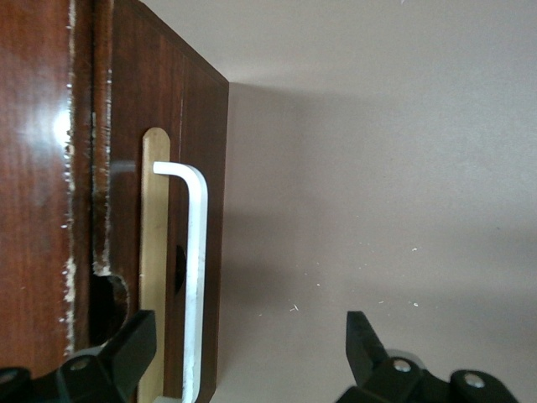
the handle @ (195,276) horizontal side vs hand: left
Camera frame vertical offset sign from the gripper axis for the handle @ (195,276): up
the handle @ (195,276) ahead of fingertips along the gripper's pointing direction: 3.2 cm
